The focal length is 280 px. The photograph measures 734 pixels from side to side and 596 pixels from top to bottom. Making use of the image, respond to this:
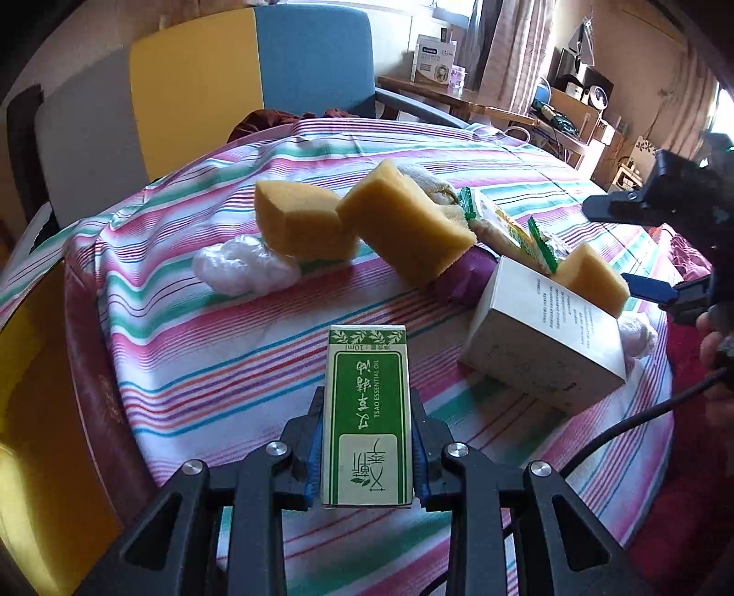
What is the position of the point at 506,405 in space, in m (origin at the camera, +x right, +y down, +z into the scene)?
(0.085, 0.051, 0.149)

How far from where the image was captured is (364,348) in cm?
10.4

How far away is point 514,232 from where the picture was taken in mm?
193

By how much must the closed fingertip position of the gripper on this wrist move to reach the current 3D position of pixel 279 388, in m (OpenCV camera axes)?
(-0.046, 0.002, 0.015)

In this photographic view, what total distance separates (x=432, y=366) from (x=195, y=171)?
0.327 meters

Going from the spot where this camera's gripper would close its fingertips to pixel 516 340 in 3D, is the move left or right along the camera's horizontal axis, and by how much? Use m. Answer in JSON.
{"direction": "right", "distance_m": 0.079}

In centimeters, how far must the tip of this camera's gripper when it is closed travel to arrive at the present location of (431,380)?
4.7

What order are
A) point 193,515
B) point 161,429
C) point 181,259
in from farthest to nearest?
point 181,259 > point 161,429 > point 193,515

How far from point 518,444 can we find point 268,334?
0.164 metres

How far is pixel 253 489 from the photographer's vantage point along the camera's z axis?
58 mm

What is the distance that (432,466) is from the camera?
0.072 m

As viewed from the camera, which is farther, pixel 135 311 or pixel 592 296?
pixel 135 311

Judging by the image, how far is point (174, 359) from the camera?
14.5 centimetres

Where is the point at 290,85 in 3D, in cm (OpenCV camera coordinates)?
(-21.7, -68.8, 58.5)

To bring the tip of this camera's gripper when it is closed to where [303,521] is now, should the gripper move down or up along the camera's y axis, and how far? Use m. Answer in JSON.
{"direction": "down", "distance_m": 0.059}

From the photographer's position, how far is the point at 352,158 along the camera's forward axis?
0.319 m

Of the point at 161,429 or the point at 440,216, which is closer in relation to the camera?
the point at 161,429

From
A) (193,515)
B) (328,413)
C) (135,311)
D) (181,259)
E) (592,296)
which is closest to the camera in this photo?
(193,515)

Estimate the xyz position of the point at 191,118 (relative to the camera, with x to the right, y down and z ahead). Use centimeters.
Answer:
(-47.9, -56.0, 51.6)

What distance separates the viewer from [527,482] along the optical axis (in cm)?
6.1

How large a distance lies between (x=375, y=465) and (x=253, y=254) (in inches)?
5.14

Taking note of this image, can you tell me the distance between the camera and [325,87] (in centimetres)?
63.7

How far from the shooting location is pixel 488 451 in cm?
13.2

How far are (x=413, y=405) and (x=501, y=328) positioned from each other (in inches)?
2.57

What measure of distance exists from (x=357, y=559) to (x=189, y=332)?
162 mm

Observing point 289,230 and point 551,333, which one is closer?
point 551,333

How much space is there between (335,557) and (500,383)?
0.445 feet
